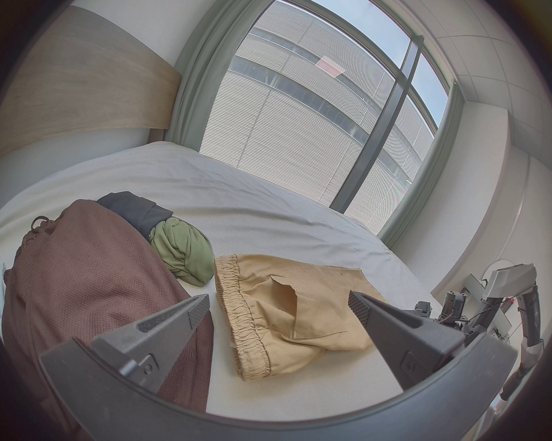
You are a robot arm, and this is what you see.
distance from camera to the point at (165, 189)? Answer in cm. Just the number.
36.1
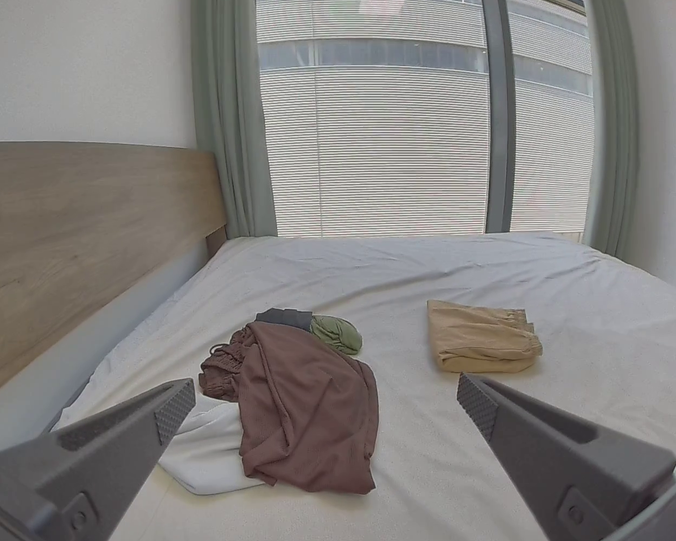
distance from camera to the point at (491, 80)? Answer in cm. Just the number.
135.2
